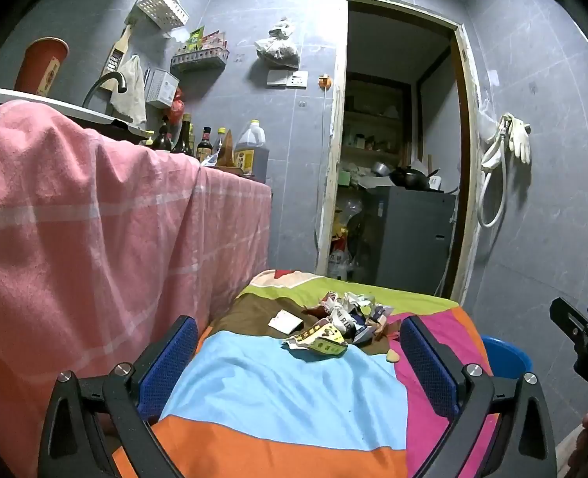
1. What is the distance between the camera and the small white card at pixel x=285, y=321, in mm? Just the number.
343
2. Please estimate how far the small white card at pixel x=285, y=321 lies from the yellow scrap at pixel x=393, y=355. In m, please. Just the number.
0.166
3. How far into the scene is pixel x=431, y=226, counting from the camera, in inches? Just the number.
50.6
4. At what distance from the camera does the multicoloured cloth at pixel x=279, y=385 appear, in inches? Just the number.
9.2
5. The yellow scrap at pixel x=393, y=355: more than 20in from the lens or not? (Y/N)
N
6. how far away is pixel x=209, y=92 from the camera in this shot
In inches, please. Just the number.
35.3
